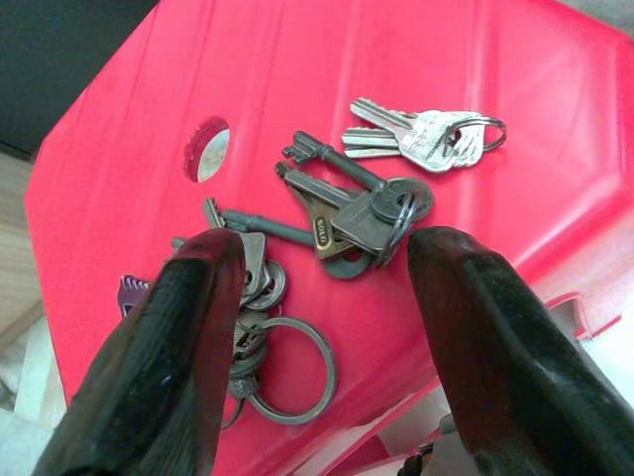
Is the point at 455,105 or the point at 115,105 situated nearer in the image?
the point at 455,105

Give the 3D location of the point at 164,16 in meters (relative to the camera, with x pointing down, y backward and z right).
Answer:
(-0.127, -0.233, -0.088)

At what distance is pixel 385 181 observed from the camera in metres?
0.122

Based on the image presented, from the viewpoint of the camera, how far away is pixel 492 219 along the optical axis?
0.358 feet

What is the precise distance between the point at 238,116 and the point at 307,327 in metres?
0.102

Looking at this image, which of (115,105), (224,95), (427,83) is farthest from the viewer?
(115,105)

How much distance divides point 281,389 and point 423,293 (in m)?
0.063

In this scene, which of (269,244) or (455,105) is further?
(269,244)

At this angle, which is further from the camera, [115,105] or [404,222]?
[115,105]

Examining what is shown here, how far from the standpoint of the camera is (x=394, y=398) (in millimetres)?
120

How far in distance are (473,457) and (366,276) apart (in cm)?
6.2

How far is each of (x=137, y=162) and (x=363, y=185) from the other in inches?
5.40

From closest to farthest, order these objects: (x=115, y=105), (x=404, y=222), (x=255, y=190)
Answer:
(x=404, y=222)
(x=255, y=190)
(x=115, y=105)

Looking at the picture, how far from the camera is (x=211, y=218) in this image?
0.525 feet

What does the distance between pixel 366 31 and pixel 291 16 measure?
42mm

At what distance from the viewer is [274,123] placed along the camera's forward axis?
164 mm

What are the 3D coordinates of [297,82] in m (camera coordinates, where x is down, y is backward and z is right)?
(-0.061, -0.162, -0.007)

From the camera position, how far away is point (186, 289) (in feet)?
0.217

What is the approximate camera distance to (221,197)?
0.169 m

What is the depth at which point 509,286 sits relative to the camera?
6.5 cm

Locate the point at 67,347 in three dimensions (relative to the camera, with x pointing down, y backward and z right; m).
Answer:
(0.057, -0.201, -0.124)

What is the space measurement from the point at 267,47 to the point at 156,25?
10.0cm

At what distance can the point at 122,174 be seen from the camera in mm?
215
